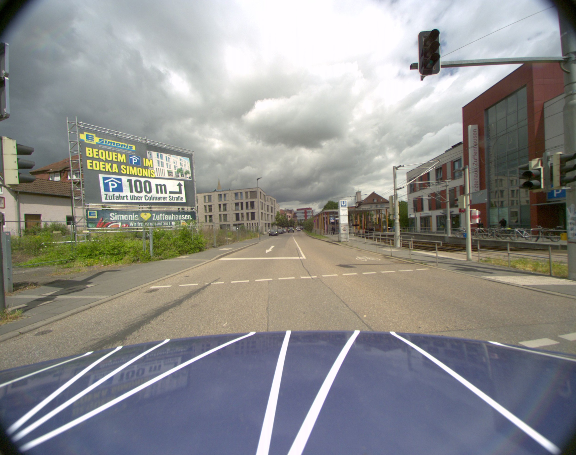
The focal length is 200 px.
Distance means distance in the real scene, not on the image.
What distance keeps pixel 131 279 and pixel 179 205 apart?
8.66m

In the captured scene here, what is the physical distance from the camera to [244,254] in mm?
13321

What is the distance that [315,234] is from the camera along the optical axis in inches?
1629

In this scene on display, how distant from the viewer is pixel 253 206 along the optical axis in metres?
63.9

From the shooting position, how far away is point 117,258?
971 cm

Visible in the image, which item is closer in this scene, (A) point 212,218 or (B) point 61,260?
(B) point 61,260

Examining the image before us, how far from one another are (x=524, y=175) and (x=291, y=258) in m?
8.78

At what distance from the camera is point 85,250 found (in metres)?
9.88

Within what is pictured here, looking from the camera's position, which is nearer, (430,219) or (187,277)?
(187,277)

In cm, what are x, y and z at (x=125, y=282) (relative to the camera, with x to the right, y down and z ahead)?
(-528, 171, 653)

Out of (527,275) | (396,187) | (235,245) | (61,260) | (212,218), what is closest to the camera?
(527,275)

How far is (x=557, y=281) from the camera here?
19.4ft

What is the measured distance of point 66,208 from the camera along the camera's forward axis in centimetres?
1901

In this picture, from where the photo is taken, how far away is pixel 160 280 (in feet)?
22.4

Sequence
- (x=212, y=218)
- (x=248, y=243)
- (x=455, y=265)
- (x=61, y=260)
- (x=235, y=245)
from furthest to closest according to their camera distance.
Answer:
(x=212, y=218) → (x=248, y=243) → (x=235, y=245) → (x=61, y=260) → (x=455, y=265)

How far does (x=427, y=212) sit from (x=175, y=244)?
1573 inches

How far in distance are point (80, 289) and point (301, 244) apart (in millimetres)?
16380

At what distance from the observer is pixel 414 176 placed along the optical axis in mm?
39932

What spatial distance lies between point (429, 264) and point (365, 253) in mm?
4219

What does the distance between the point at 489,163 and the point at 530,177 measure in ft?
82.0

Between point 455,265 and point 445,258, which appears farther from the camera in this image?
point 445,258

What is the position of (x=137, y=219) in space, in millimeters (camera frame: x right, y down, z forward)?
(-9510, -635, 12650)

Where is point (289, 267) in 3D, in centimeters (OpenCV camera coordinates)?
(1, 168, 904)
